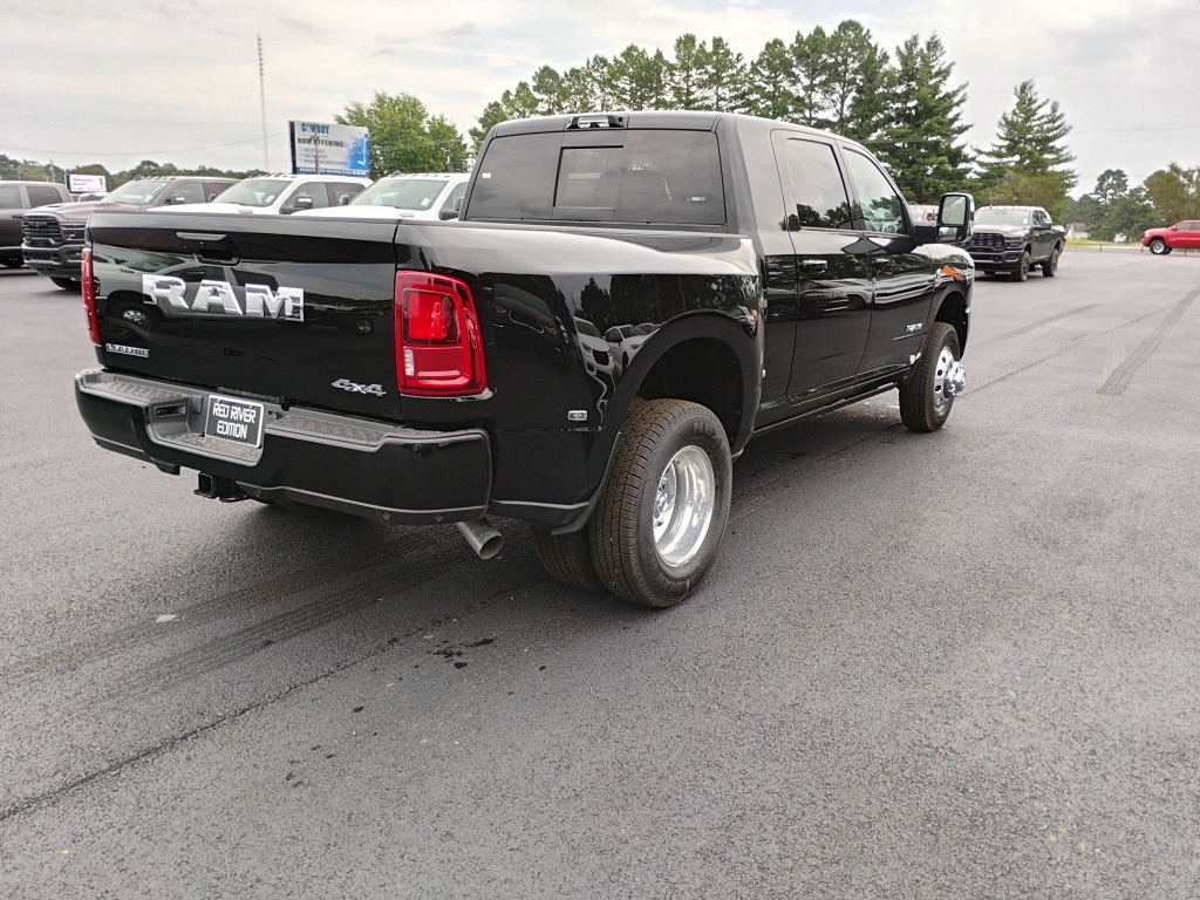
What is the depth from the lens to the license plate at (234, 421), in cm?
344.3
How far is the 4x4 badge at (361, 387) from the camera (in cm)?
299.6
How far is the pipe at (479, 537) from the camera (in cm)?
327.2
